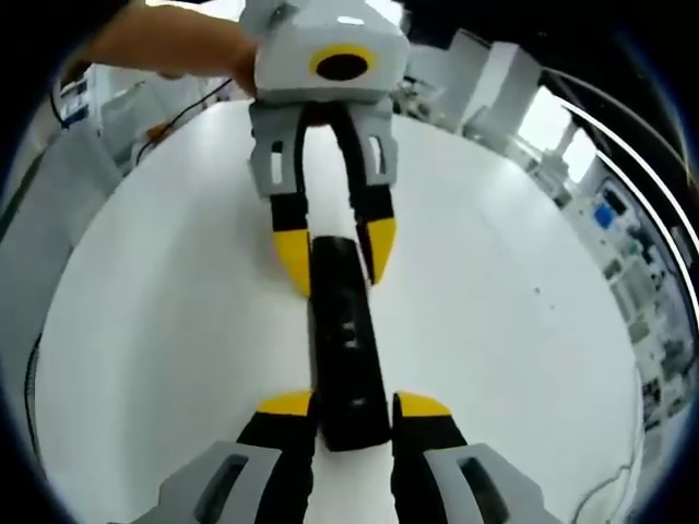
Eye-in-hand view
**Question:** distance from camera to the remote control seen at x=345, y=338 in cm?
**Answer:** ~13.0 centimeters

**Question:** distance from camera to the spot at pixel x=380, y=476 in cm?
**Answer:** ~10.4 centimeters

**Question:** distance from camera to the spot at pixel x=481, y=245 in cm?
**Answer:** ~26.0 centimeters

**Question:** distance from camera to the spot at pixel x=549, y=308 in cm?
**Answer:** ~22.8 centimeters

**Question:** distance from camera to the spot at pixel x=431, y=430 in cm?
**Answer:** ~6.8 centimeters

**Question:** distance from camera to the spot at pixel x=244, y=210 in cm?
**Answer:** ~20.7 centimeters

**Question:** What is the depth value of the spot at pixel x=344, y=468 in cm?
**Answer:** ~10.4 centimeters

